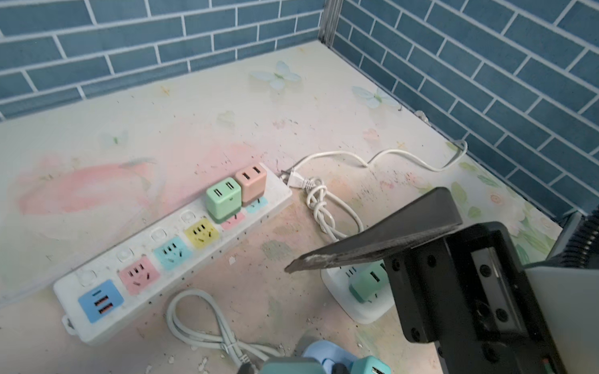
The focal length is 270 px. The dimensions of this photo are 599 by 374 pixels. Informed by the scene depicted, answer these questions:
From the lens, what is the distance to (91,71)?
1.653ft

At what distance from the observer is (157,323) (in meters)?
0.295

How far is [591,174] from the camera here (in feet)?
1.744

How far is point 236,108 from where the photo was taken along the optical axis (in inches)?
21.73

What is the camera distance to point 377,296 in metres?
0.332

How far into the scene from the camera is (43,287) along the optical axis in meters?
0.296

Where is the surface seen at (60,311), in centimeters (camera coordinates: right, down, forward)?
(-27.0, 13.0, 28.5)

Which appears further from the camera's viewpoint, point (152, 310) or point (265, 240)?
point (265, 240)

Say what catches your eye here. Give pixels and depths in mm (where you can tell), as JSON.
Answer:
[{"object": "green plug", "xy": [224, 198], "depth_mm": 329}, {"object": "pinkish plug", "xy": [252, 182], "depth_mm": 350}, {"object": "knotted white cord", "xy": [323, 214]}, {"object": "white power strip", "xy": [174, 250], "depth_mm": 321}]

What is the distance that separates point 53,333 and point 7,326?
1.83 inches

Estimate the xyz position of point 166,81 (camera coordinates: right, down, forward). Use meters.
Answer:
(-0.270, -0.198, 0.560)

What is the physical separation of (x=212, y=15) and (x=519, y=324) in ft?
2.215

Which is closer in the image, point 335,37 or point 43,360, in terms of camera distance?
point 43,360

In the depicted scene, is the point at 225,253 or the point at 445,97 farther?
the point at 445,97

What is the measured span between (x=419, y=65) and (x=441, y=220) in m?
0.678

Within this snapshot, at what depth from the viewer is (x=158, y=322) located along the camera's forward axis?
0.297m

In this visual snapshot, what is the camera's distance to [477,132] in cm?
64.9

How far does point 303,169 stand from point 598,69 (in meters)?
0.515
